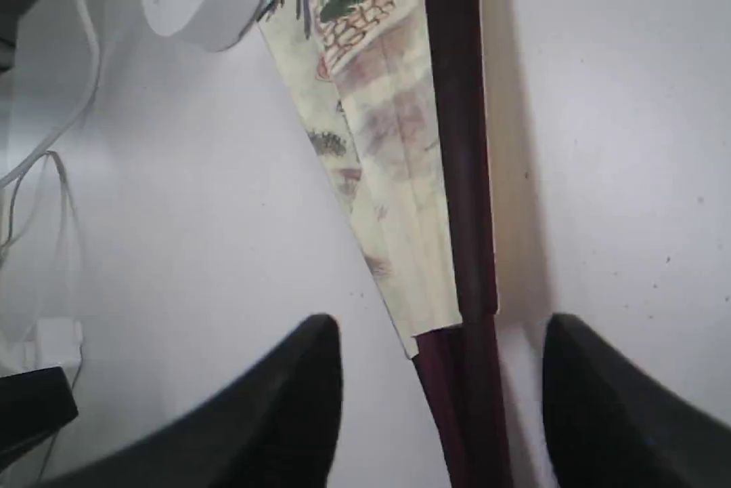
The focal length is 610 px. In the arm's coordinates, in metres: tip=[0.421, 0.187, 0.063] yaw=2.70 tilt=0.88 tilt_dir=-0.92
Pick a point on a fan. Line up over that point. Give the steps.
Fan: pixel (399, 170)
Going straight down, the gripper lands at: (633, 323)
Error right in the image ≈ -0.078 m
Error up in the image ≈ 0.046 m
Image right, in the arm's axes = (cos(yaw), sin(yaw)) = (cos(2.70), sin(2.70)) = (-0.904, 0.427)
Image up, in the arm's axes = (-sin(yaw), cos(yaw)) = (-0.427, -0.904)
Move = error right * image right + error up * image up = -0.078 * (-0.904, 0.427) + 0.046 * (-0.427, -0.904) = (0.051, -0.075) m
Target = tip + move = (0.421, 0.187) + (0.051, -0.075) = (0.472, 0.112) m
Length of the move = sqrt(0.051^2 + (-0.075)^2) = 0.091 m
Lined up before the move (within 0.02 m)? 0.091 >= 0.02, so no
